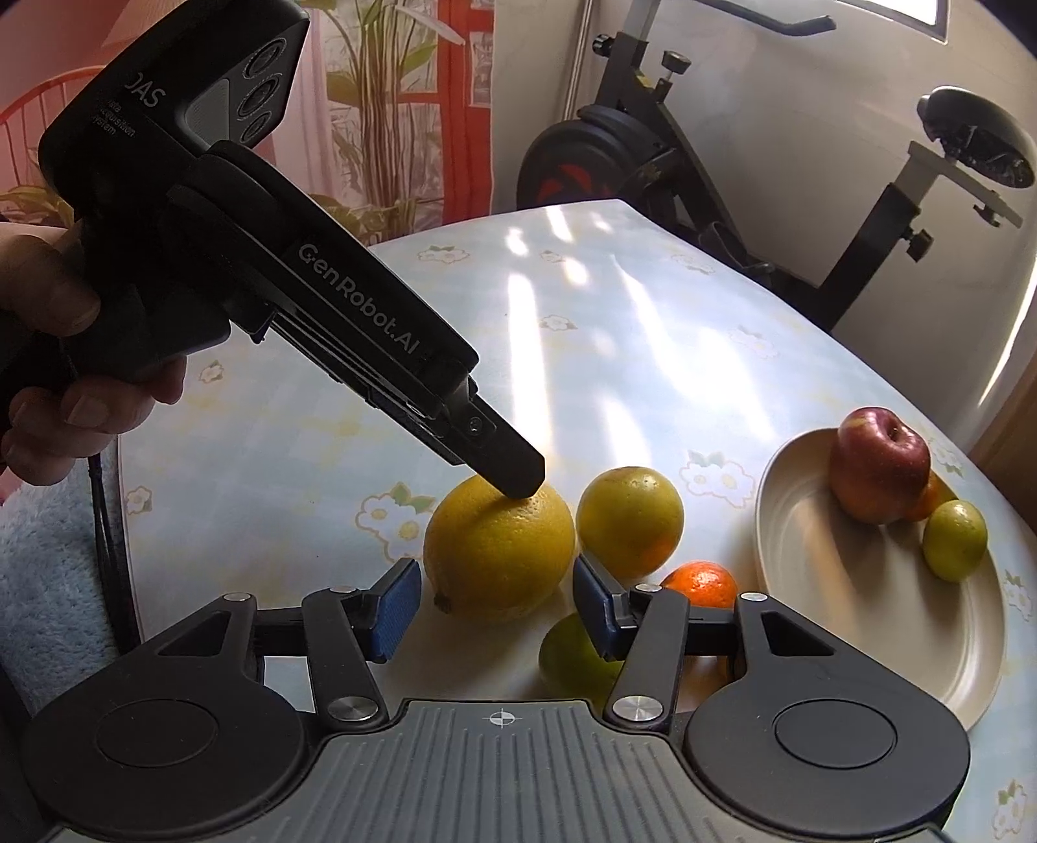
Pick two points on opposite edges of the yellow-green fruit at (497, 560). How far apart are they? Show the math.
Actual span ≈ 3.7 cm
Opposite edges: (490, 621), (505, 497)
Apparent span = √((505 - 490)² + (621 - 497)²) = 125 px
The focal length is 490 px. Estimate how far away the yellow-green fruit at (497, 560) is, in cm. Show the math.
Distance from the camera = focal length × actual span / apparent span = 490 × 3.7 / 125 = 14.5 cm
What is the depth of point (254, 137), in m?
0.142
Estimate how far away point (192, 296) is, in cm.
10.7
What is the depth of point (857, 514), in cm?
20.3
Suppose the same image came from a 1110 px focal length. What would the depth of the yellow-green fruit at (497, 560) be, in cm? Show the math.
Distance from the camera = focal length × actual span / apparent span = 1110 × 3.7 / 125 = 32.9 cm
